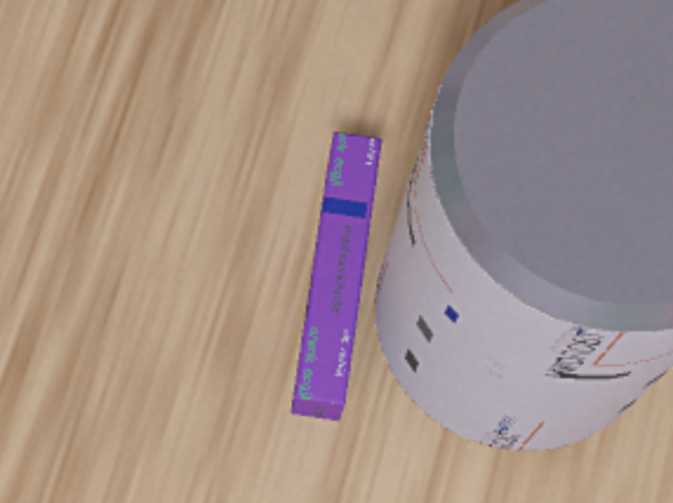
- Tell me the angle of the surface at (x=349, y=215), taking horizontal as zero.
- 0 degrees
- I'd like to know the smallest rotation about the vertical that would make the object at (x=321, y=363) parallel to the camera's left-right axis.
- 82 degrees
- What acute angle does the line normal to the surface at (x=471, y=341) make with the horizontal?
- 0 degrees
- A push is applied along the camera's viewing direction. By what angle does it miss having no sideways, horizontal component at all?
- 21 degrees
